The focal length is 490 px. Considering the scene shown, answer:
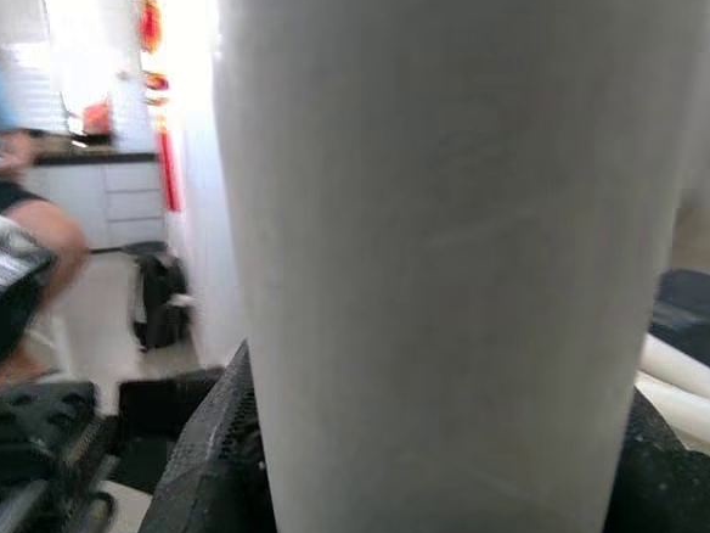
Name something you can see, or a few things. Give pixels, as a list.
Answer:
- person (10,192)

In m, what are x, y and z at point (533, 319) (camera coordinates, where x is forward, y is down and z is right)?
(0.053, 0.006, 0.019)

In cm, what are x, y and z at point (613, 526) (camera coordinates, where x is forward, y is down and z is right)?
(6.3, 3.3, 3.3)

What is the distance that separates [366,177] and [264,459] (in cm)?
3.8

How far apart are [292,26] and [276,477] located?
51 mm

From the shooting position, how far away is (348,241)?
5.2 centimetres

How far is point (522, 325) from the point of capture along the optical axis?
53 millimetres

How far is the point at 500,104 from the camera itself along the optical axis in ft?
0.152

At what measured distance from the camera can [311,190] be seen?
5.2cm

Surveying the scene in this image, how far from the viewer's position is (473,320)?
2.08 inches

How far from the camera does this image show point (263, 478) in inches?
2.45

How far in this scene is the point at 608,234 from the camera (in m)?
0.052

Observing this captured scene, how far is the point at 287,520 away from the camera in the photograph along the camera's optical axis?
62 millimetres
